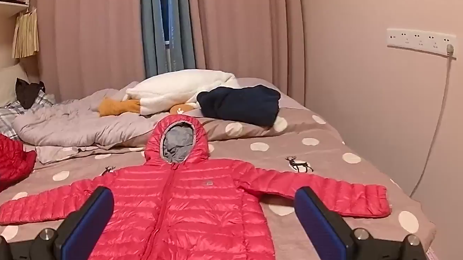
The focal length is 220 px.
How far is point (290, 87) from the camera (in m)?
1.674
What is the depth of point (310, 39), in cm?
144.9
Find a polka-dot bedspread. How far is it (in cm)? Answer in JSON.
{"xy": [300, 142], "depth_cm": 75.5}
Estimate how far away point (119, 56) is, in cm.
154.4
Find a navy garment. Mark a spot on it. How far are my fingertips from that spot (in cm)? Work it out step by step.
Where the fingertips would meet: pixel (208, 185), depth ≈ 12.9 cm
Navy garment: pixel (255, 105), depth ≈ 84.4 cm
Forward = object depth - fingertip depth = 84.4 - 12.9 = 71.5 cm
Right of the fingertips ≈ 19.3 cm
Down from the fingertips ≈ -12.0 cm
Distance = √(forward² + right² + down²) = √(71.5² + 19.3² + (-12.0)²) = 75.0 cm
